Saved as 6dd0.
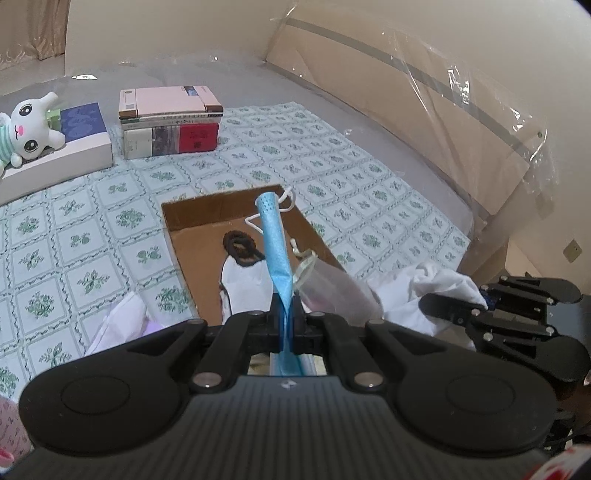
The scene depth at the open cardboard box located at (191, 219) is 425 mm.
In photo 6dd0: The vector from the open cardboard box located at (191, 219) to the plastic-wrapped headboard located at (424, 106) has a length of 1079 mm.
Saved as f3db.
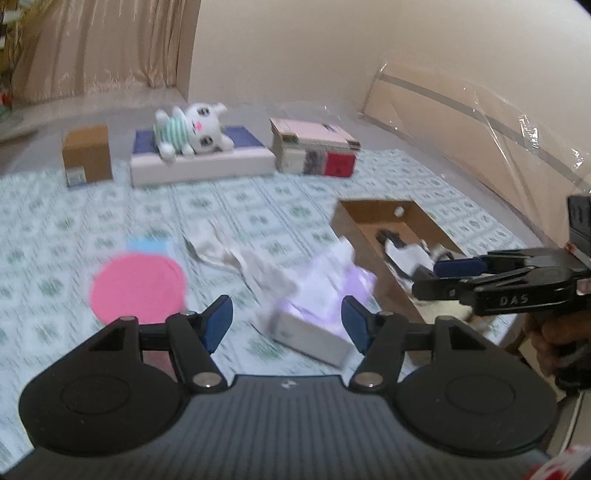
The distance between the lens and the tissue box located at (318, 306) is 305 mm.
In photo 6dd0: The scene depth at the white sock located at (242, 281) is 360 mm.
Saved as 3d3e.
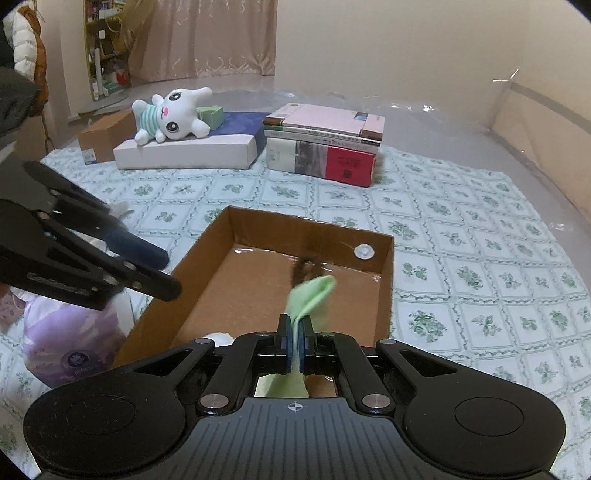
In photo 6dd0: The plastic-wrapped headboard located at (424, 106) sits 999 mm from the camera.
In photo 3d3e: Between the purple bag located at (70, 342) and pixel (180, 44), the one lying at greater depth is pixel (180, 44).
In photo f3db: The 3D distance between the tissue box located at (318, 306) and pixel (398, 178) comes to 722 mm.
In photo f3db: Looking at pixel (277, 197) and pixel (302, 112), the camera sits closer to pixel (277, 197).
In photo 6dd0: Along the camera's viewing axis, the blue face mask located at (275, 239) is 150 mm out.
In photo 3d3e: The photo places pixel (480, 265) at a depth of 380 mm.
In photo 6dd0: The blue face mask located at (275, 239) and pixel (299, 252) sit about 311 mm from each other.
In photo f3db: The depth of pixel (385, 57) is 1549 mm.
